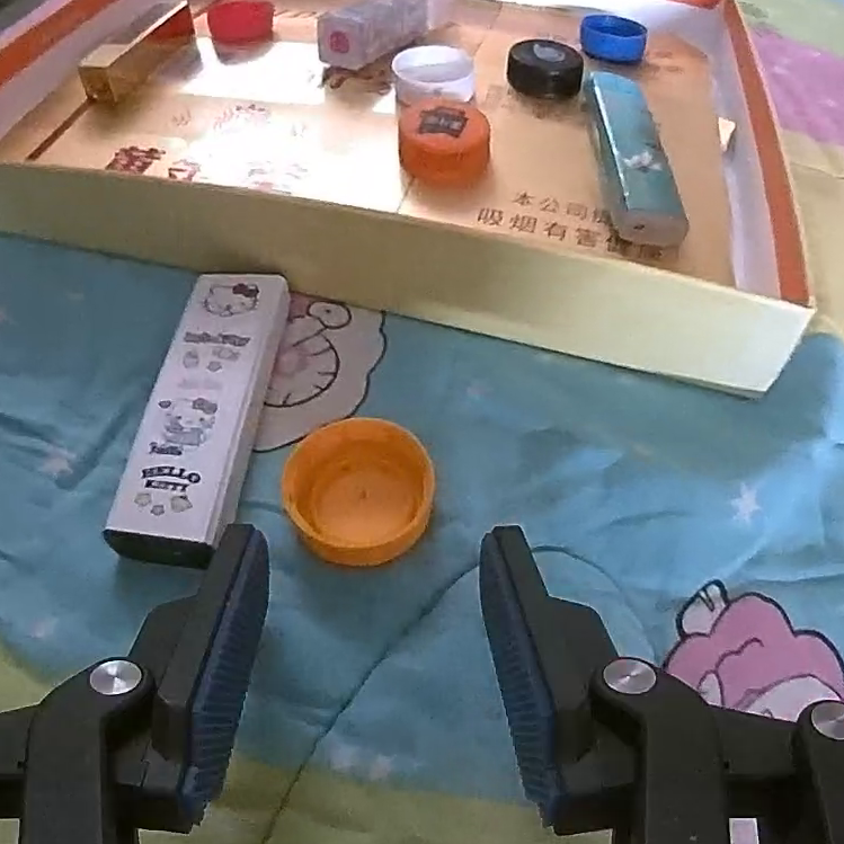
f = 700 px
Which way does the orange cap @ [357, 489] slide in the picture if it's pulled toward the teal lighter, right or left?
right
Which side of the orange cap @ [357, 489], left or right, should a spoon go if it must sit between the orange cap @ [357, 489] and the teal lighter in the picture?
right
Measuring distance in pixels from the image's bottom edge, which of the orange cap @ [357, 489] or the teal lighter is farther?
the teal lighter
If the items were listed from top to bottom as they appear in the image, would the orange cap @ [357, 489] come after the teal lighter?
yes
